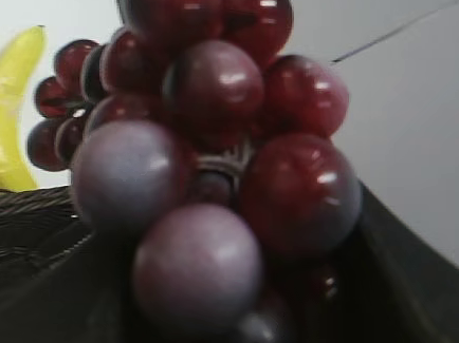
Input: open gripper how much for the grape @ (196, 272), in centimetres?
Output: 2.0 cm
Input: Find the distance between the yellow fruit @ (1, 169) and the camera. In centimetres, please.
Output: 44.0 cm
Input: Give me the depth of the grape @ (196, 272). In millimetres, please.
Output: 76 mm
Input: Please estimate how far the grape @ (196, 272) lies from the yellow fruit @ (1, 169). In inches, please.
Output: 16.5 in
